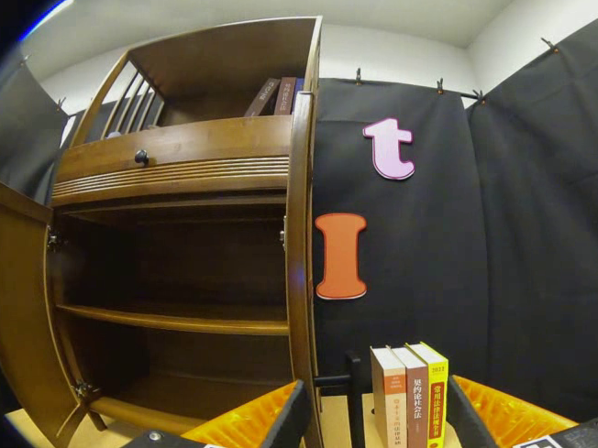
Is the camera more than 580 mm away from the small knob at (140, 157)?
nope
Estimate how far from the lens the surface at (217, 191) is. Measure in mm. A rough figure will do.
450
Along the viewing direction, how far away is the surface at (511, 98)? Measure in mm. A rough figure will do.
867
